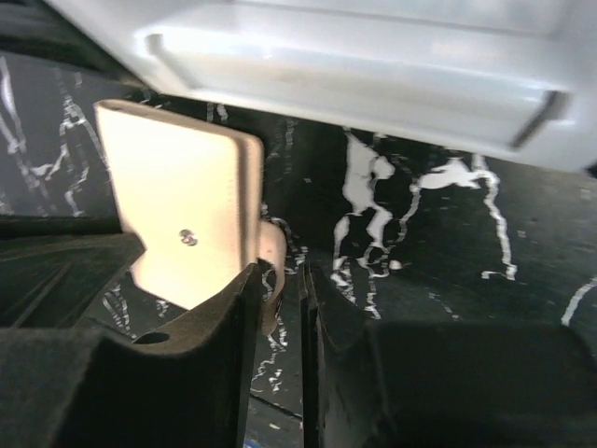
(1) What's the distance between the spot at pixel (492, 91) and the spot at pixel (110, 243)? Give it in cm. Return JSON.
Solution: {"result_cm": 17.0}
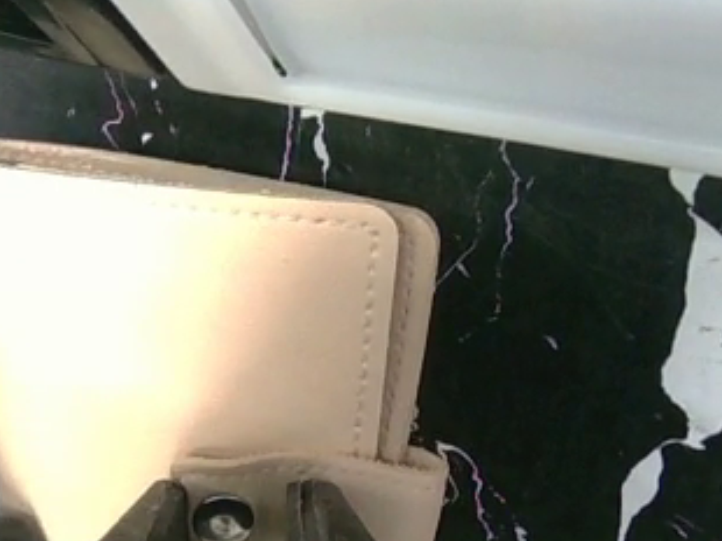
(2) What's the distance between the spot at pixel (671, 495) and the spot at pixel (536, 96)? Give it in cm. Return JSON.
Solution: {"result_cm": 7.3}
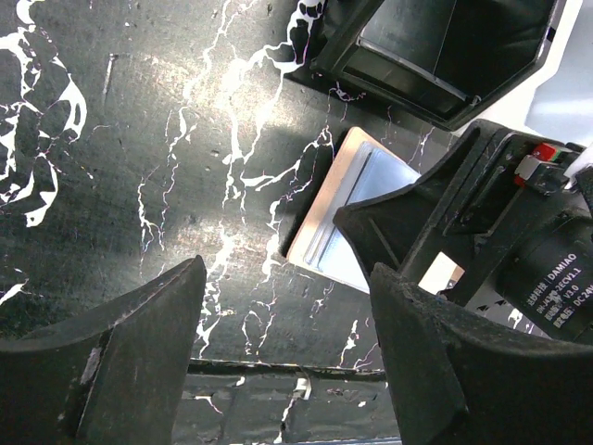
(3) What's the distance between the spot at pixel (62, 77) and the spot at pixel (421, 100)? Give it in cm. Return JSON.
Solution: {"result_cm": 20.5}
